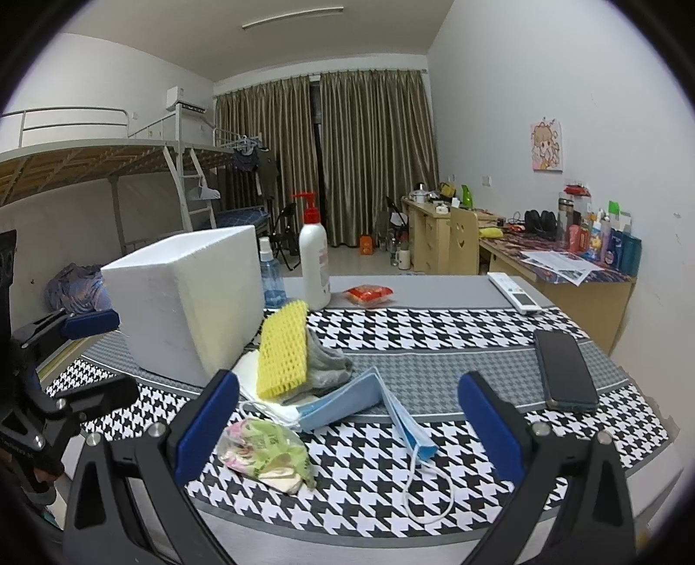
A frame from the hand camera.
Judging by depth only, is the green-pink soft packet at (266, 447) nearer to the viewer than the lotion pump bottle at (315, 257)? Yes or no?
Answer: yes
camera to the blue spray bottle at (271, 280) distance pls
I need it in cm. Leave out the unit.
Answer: 46.9
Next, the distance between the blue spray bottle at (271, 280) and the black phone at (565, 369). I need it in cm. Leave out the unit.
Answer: 48.4
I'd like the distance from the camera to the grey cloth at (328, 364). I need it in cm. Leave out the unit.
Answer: 27.7
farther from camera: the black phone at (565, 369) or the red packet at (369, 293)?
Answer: red packet
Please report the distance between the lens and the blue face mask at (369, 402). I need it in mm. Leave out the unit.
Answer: 247
